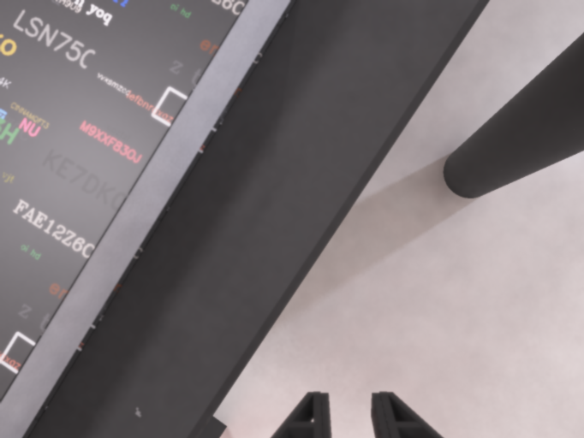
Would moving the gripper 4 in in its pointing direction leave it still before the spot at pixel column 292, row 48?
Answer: no
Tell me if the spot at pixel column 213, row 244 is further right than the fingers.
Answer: no
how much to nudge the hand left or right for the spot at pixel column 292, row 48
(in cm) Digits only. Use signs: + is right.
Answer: -1.6
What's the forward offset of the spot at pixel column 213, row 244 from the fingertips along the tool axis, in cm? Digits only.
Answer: 3.5
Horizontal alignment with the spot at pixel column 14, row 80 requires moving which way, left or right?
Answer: left
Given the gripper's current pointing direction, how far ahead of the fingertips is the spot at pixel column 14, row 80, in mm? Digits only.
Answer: 23
